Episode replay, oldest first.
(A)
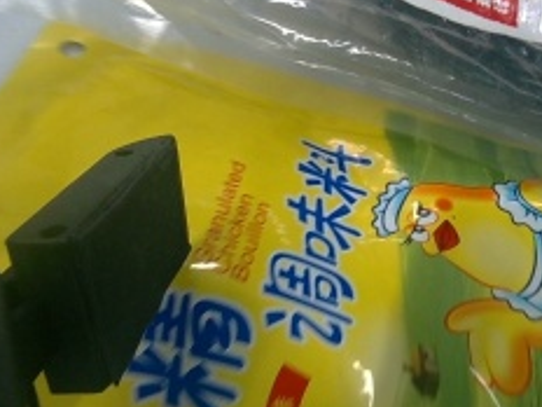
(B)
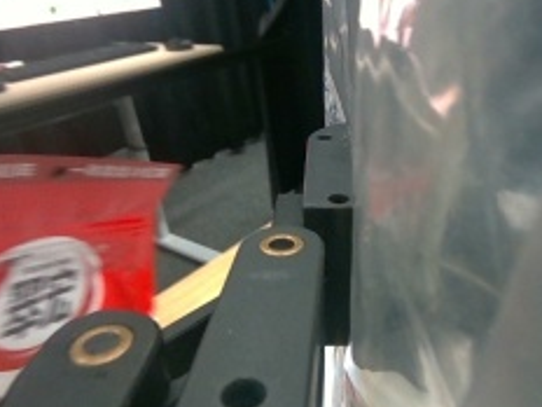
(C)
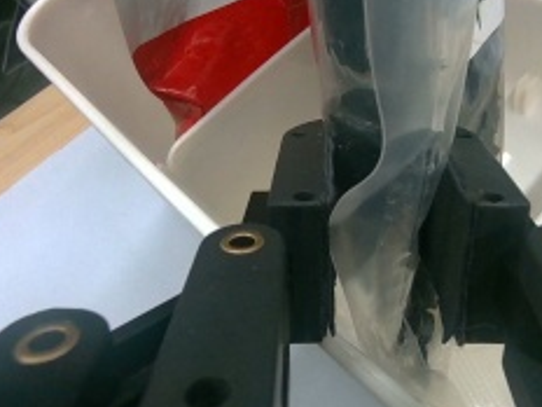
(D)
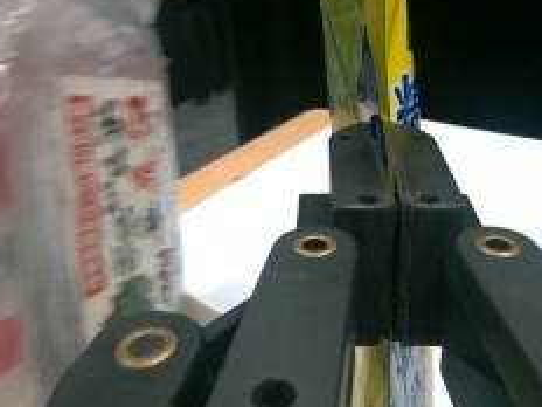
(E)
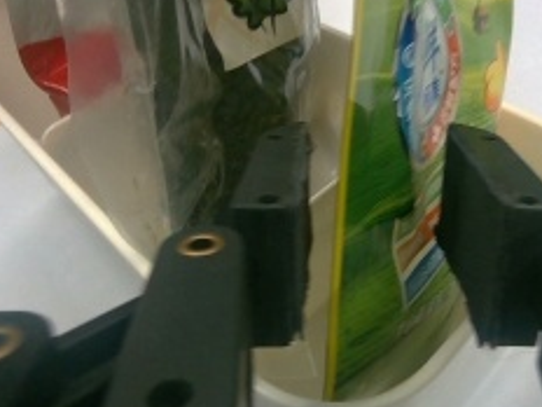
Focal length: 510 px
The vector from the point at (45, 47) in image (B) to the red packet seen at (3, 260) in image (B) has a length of 155 centimetres.
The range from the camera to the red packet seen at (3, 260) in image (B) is 24 centimetres.
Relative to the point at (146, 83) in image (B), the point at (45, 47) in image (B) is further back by 27 centimetres.
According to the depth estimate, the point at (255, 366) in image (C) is 6 centimetres from the camera.
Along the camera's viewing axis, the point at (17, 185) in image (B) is 23 centimetres out.
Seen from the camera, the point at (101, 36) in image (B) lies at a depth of 173 centimetres.
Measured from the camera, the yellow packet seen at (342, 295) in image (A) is 11 centimetres away.
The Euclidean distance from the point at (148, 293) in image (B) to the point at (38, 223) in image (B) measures 9 centimetres.
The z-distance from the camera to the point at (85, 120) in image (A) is 13 centimetres.
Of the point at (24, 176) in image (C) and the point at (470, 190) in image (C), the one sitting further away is the point at (24, 176) in image (C).
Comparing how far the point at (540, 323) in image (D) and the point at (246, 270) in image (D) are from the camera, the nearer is the point at (540, 323) in image (D).
